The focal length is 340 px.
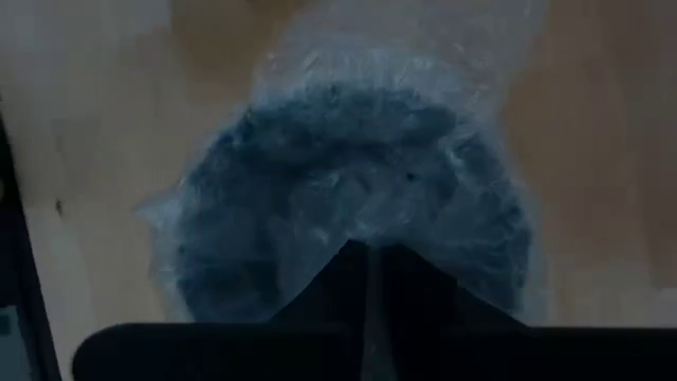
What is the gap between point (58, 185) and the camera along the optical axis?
7.70 inches

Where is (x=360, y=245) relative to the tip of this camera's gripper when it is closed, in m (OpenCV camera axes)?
(-0.005, -0.004, -0.014)

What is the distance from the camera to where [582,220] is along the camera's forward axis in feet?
0.526

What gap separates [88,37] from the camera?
7.37 inches

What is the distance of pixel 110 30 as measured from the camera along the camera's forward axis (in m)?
0.185

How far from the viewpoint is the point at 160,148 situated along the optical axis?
0.186 meters

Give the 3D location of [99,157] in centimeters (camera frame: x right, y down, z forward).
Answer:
(-13.4, -2.0, 19.1)

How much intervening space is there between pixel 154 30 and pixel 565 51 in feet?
0.674

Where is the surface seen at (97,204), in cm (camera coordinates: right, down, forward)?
(-13.7, 0.7, 19.3)

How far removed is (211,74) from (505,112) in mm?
149

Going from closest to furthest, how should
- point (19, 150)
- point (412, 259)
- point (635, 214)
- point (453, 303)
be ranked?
point (453, 303)
point (412, 259)
point (635, 214)
point (19, 150)

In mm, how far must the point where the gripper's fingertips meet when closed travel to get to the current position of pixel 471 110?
95

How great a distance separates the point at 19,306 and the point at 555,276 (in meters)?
0.299

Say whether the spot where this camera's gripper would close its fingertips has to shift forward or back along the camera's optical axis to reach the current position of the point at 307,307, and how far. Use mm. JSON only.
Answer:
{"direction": "back", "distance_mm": 48}

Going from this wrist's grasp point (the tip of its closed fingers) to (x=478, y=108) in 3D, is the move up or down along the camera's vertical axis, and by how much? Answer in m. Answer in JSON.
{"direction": "up", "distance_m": 0.058}

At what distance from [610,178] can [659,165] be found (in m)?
0.021

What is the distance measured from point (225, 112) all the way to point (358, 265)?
0.131m

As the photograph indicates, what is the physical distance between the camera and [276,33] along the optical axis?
17.3cm

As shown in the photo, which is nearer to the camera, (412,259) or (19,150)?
(412,259)

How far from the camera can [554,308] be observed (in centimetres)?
16.4

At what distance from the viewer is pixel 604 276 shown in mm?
161

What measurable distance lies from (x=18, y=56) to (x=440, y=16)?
233 millimetres

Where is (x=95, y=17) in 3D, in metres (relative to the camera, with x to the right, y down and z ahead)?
(-0.133, -0.095, 0.186)

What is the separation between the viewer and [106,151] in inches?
7.49

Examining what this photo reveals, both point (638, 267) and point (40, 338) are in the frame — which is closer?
point (638, 267)

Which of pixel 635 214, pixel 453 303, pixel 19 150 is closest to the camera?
pixel 453 303
